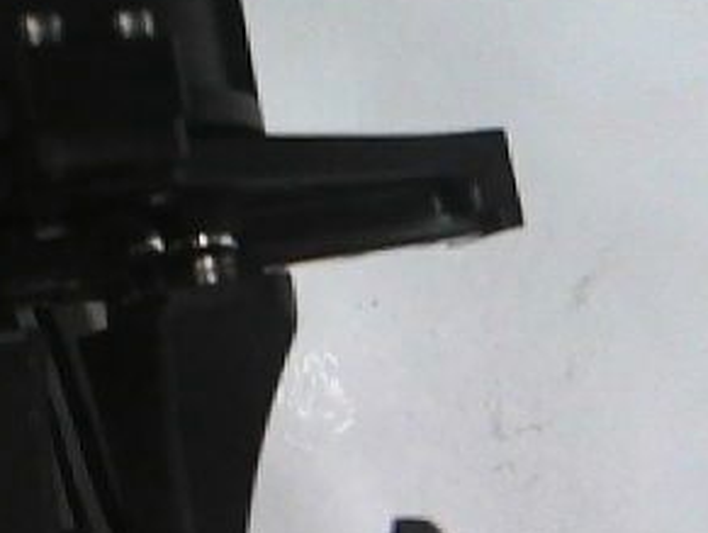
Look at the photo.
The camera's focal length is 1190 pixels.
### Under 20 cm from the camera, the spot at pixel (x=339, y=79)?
No.

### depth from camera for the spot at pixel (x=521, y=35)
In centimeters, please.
45.6 cm.

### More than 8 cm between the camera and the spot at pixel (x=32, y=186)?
Yes.

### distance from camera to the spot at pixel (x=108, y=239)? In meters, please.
0.166 m.

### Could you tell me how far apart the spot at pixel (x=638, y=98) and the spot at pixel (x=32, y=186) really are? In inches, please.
12.3 in.

